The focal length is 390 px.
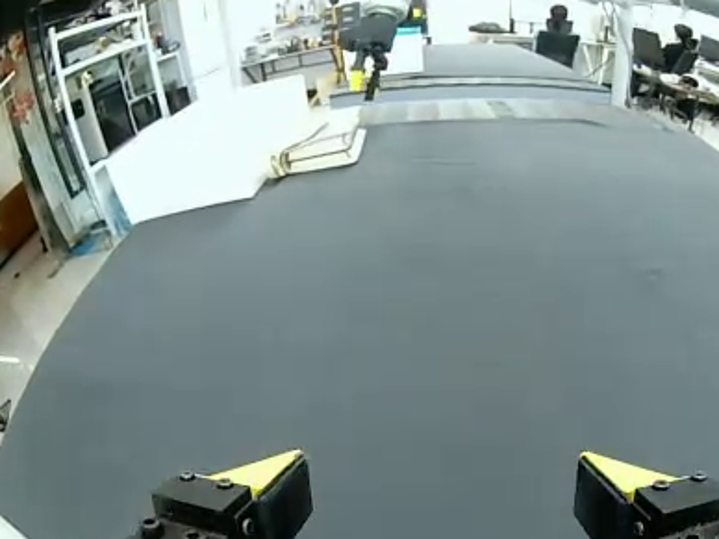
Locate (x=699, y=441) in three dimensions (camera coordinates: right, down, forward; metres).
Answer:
(0.256, 0.126, 0.194)

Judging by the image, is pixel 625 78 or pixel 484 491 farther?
pixel 625 78

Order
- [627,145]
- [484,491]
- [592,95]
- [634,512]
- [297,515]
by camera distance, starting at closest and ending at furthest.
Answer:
[634,512]
[297,515]
[484,491]
[627,145]
[592,95]

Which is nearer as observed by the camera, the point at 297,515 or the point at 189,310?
the point at 297,515

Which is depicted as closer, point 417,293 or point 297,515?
point 297,515

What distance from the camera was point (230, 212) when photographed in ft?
2.135

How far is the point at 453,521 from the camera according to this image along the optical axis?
0.209 metres

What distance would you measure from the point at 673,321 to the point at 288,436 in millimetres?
375

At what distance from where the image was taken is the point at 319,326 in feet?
1.251

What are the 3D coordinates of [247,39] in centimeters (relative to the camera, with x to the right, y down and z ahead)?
(-177.8, -334.7, 486.5)

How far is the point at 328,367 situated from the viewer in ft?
1.108

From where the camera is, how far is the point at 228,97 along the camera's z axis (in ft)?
2.821

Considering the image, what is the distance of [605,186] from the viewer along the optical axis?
0.522 metres

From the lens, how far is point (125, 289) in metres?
0.533

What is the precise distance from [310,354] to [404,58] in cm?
151.0

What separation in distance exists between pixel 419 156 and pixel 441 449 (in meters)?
0.555

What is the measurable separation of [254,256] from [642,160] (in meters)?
0.704

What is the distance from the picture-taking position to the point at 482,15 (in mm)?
3954

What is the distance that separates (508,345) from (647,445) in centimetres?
14.8

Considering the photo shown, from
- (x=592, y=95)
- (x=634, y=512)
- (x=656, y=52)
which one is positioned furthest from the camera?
(x=656, y=52)

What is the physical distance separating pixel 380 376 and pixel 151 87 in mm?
4738

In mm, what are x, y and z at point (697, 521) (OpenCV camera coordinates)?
(65, 48, 43)

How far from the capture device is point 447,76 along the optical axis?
134.1 centimetres
